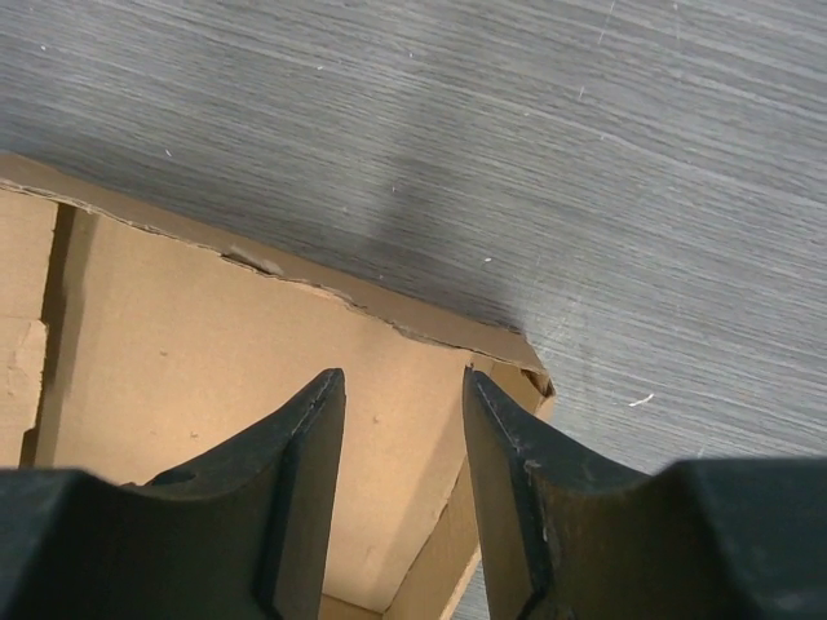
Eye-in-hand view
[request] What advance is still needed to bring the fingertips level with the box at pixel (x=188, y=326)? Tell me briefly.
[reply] Looks like 7.4 centimetres.
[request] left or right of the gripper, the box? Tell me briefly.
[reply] Hmm, left.
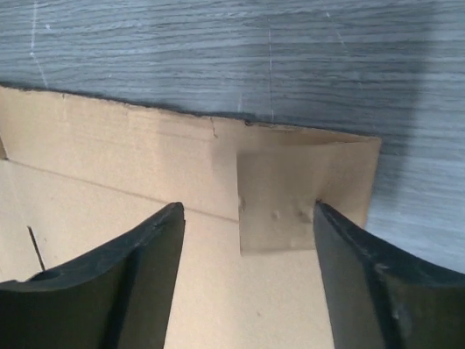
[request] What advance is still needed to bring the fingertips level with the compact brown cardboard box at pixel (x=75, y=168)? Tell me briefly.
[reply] Looks like 6.1 centimetres.
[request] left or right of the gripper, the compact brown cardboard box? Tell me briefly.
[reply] Hmm, left.
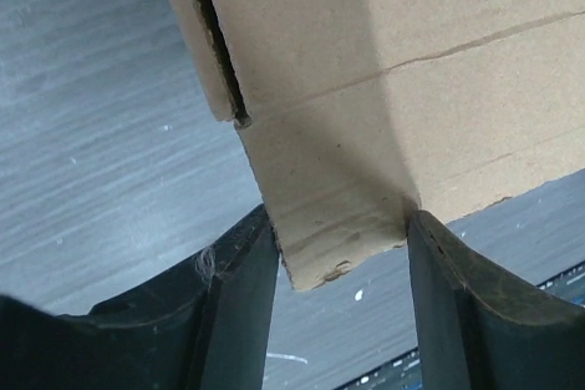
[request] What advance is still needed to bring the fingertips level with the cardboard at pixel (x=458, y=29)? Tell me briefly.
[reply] Looks like 2.3 centimetres.
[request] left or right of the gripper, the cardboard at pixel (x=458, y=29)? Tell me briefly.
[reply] Hmm, right.
